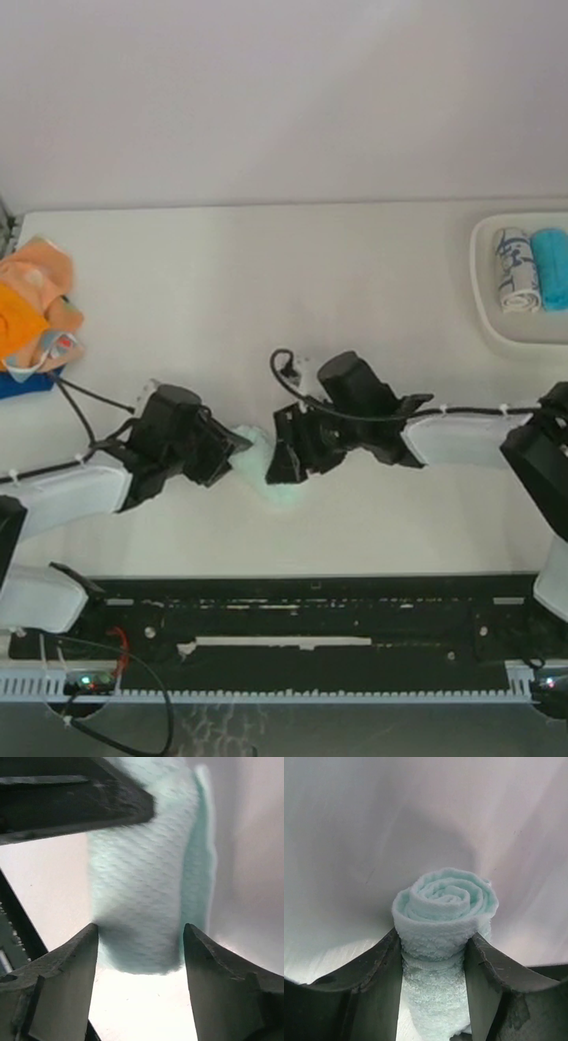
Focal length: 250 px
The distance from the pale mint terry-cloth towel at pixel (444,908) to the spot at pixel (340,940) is 55 mm.
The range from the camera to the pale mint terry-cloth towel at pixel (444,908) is 124 mm.
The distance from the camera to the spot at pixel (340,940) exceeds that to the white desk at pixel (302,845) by 33 mm.
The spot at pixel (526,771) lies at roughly 161 mm from the camera.
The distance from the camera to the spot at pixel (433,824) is 133 mm.
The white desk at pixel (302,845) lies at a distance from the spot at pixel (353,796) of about 27 mm.
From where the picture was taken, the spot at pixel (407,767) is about 109 mm away.
